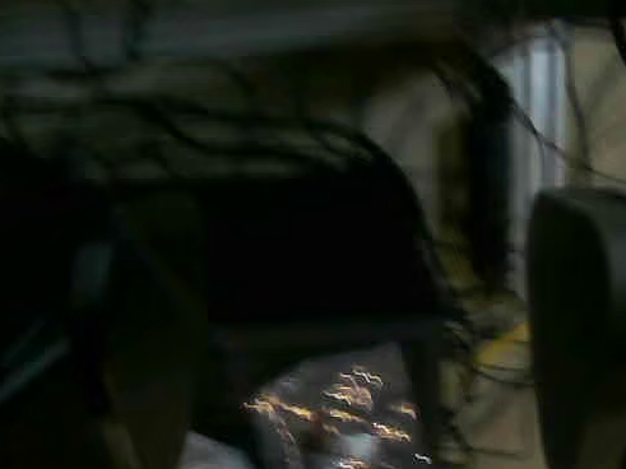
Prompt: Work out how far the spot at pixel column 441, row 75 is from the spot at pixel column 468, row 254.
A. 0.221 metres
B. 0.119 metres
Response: A

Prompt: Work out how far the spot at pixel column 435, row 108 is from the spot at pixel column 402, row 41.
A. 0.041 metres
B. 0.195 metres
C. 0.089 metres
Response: C

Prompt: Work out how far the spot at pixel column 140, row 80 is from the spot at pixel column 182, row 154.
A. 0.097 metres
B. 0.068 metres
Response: A

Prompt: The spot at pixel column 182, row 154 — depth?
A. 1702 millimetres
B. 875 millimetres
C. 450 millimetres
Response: B

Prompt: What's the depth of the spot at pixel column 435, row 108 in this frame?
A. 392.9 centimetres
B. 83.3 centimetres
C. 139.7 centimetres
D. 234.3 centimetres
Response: B

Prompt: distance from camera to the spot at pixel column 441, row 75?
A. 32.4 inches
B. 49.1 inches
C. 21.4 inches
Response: A

